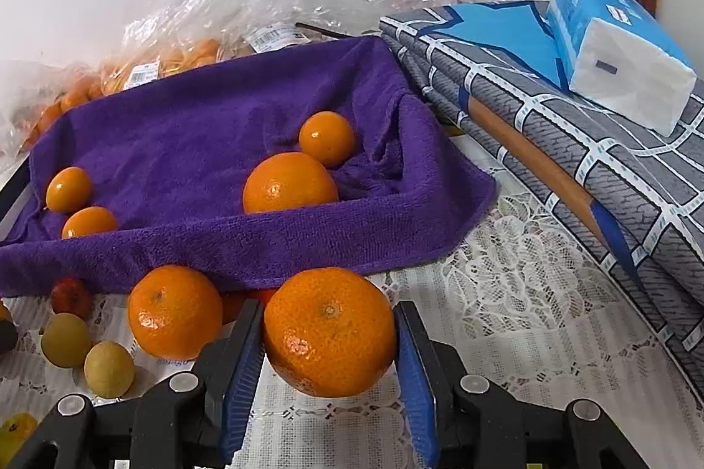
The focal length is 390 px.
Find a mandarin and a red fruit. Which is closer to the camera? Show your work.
Mandarin: pixel (330, 331), depth ≈ 9.9 cm
Red fruit: pixel (71, 295), depth ≈ 16.6 cm
Comparison: 9.9 < 16.6
Closer to the camera: mandarin
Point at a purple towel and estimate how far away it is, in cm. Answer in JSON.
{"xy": [198, 144], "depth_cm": 27.0}
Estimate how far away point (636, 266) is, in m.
0.116
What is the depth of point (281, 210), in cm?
15.2
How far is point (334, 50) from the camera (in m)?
0.292
